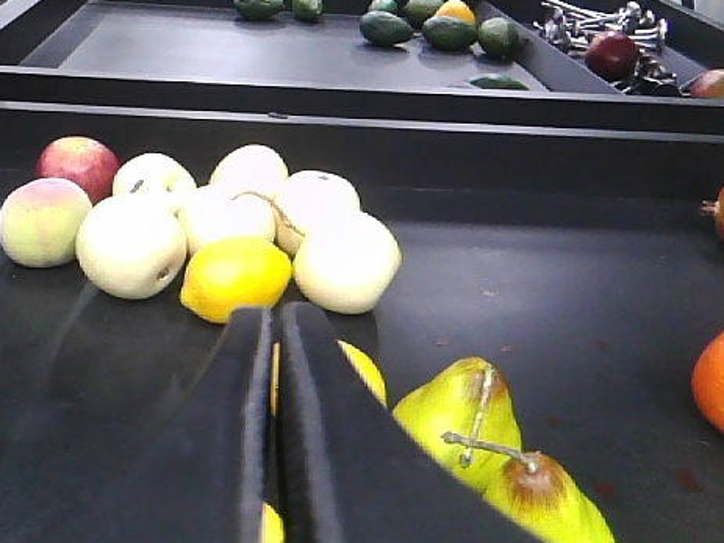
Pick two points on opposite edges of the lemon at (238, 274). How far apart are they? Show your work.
Physical size ≈ 9.0 cm
Edges: (180, 296), (289, 256)
Size in the image = √((289 − 180)² + (296 − 256)²) = 116 px
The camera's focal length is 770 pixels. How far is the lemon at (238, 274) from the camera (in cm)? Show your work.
Distance = focal length × physical size ÷ size in the image = 770 × 9.0 ÷ 116 = 59.7 cm
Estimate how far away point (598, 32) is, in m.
1.443
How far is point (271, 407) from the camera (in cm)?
9.7
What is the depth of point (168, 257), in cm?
60.6
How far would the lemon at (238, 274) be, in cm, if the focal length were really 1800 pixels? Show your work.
Distance = focal length × physical size ÷ size in the image = 1800 × 9.0 ÷ 116 = 139.7 cm
